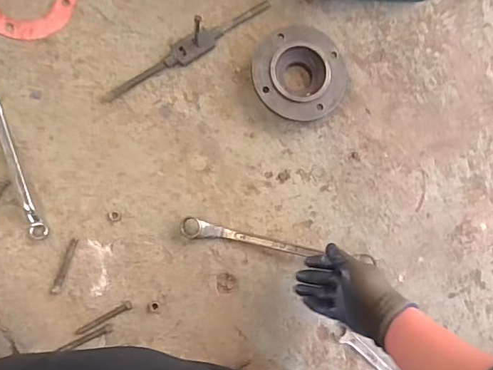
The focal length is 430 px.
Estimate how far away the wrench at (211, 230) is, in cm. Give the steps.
Edges: (180, 227), (375, 260)
Real size across the line of sight ~ 32.2 cm
Size in pixels = sqrt((375 - 180)**2 + (260 - 227)**2) = 198 px
Distance = focal length * real size / size in pixels = 430 * 32.2 / 198 = 69.9 cm
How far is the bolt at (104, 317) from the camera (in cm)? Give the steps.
Edges: (75, 333), (132, 303)
Real size across the line of sight ~ 9.8 cm
Size in pixels = sqrt((132 - 75)**2 + (333 - 303)**2) = 64 px
Distance = focal length * real size / size in pixels = 430 * 9.8 / 64 = 65.8 cm
